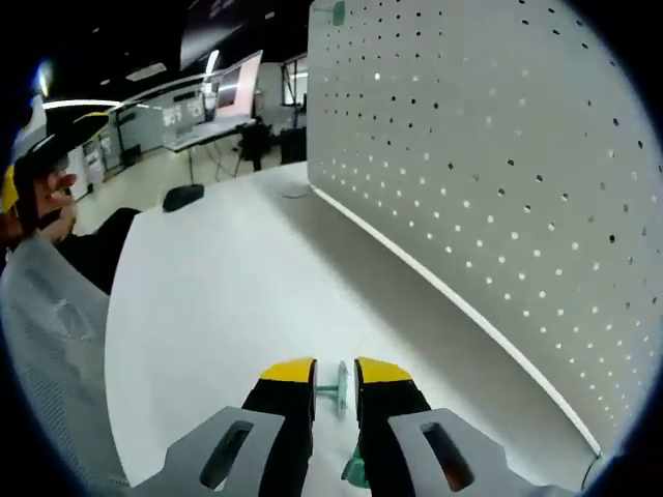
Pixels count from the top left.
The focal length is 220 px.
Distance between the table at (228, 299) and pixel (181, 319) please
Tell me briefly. That's roughly 5.7 cm.
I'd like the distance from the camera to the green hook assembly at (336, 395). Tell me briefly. The camera is 13.9 cm from the green hook assembly at (336, 395).
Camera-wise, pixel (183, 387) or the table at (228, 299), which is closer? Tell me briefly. Pixel (183, 387), it seems.
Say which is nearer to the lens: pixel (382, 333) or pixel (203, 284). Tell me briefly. Pixel (382, 333) is closer.
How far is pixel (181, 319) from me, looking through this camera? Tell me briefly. Approximately 17.5 cm.
